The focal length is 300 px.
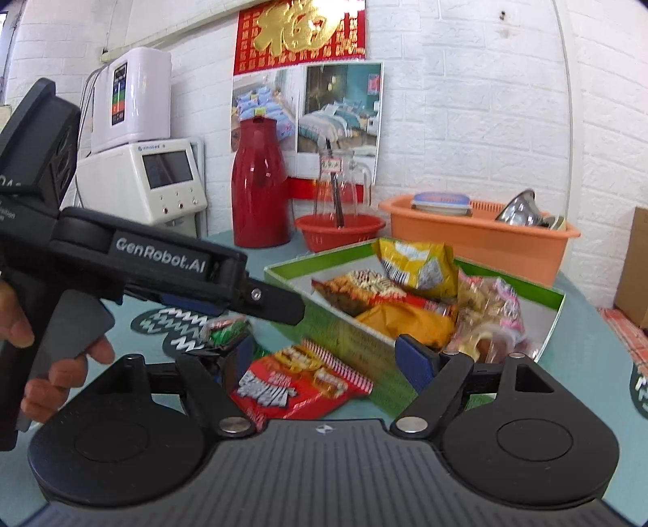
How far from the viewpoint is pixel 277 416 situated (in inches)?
7.24

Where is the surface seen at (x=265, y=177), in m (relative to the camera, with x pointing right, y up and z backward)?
(-0.129, 0.184, -0.615)

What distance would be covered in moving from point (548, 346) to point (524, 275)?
0.12 meters

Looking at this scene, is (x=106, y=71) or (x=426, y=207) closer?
(x=426, y=207)

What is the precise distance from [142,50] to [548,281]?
1018mm

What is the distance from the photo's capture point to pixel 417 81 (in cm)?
54.1

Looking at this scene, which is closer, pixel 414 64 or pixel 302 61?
pixel 414 64

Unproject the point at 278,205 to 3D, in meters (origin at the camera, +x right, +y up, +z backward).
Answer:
(-0.105, 0.128, -0.651)

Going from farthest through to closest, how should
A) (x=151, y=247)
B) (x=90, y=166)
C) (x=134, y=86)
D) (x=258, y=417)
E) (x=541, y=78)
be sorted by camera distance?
1. (x=90, y=166)
2. (x=134, y=86)
3. (x=541, y=78)
4. (x=258, y=417)
5. (x=151, y=247)

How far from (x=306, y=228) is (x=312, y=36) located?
1.563 feet

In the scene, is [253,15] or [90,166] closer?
[253,15]

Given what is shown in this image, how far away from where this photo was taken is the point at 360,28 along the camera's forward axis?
0.53 metres

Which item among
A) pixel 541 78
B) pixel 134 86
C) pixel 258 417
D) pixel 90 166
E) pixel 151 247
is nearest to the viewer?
pixel 151 247

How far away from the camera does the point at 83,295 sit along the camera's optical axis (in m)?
0.11

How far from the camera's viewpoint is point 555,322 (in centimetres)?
20.1

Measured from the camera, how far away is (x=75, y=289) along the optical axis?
0.11 m

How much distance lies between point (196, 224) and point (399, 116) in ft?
2.12

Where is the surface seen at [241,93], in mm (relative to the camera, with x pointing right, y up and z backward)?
(-218, 440, -671)

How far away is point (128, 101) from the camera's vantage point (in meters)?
0.58

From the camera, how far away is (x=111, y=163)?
0.62 metres

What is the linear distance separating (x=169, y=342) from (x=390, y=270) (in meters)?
0.26

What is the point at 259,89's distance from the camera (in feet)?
2.14

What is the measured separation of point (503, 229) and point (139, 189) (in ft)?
2.44
